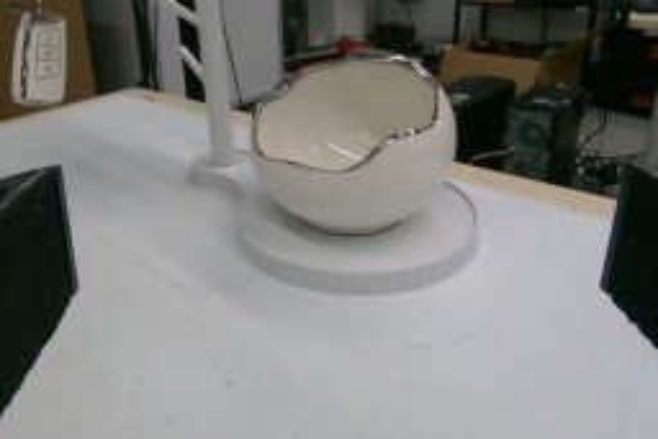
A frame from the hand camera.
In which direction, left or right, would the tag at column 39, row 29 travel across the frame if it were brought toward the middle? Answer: Right.
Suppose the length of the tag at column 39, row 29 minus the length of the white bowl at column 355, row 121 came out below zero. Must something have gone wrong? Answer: No.
